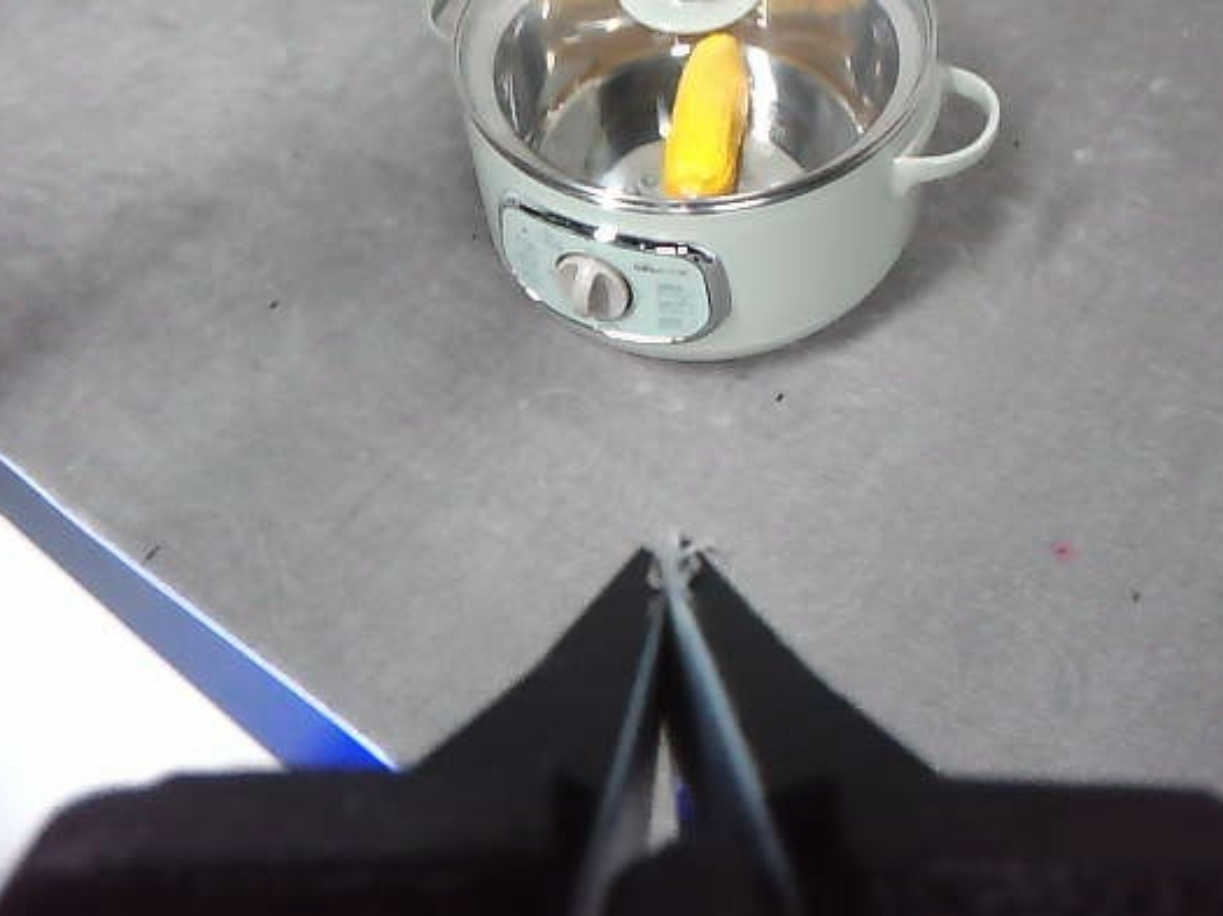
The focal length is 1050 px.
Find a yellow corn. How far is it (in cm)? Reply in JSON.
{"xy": [707, 120], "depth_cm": 54.5}
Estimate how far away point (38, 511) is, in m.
0.552
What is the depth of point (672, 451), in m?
0.551
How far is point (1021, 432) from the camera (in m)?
0.545
